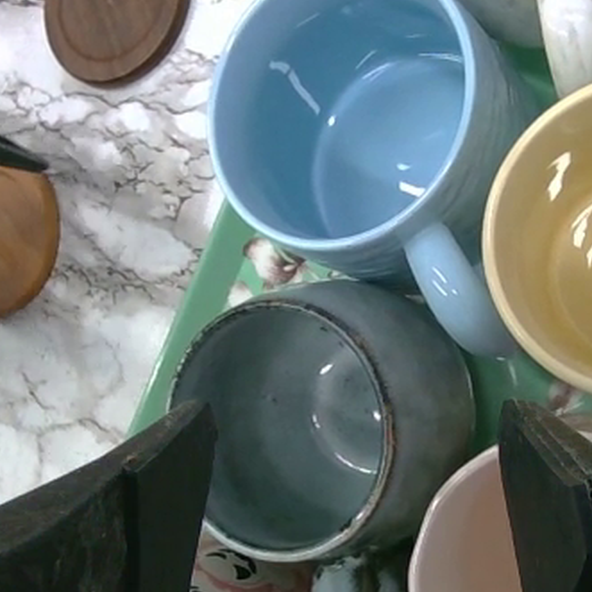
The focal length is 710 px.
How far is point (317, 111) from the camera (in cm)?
28.1
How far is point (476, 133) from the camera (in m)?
0.20
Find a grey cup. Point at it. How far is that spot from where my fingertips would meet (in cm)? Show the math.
Where the fingertips would meet: at (355, 413), depth: about 14.9 cm
Grey cup: at (304, 414), depth: about 28.9 cm
Forward = object depth - fingertip depth = 28.9 - 14.9 = 14.0 cm
Right of the fingertips: about -2.7 cm
Down from the fingertips: about 1.7 cm
Total distance = sqrt(forward^2 + right^2 + down^2) = sqrt(14.0^2 + (-2.7)^2 + 1.7^2) = 14.4 cm
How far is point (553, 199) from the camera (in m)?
0.22
